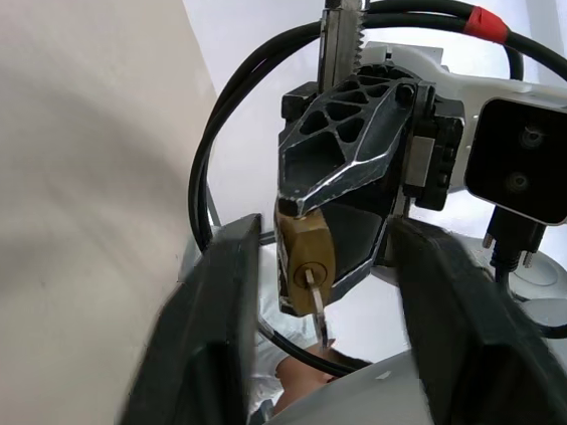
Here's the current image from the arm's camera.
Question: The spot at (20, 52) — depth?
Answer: 21 centimeters, roughly.

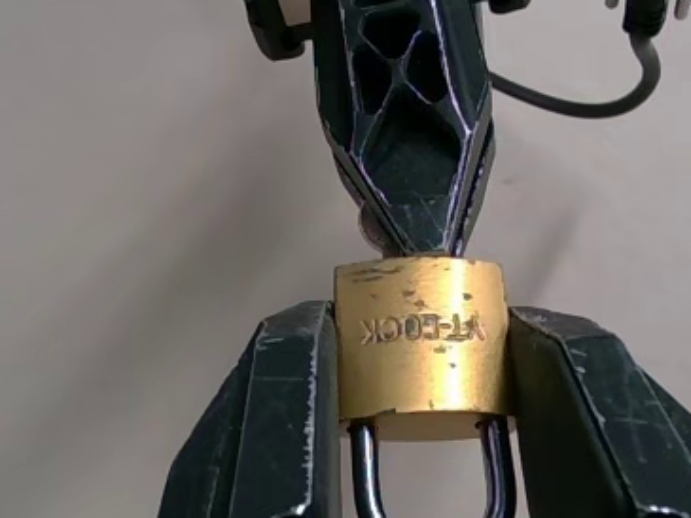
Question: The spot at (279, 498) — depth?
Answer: 6 centimeters, roughly.

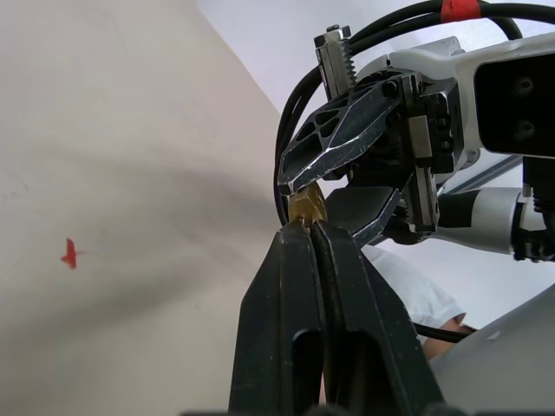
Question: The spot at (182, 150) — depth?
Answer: 32 centimeters, roughly.

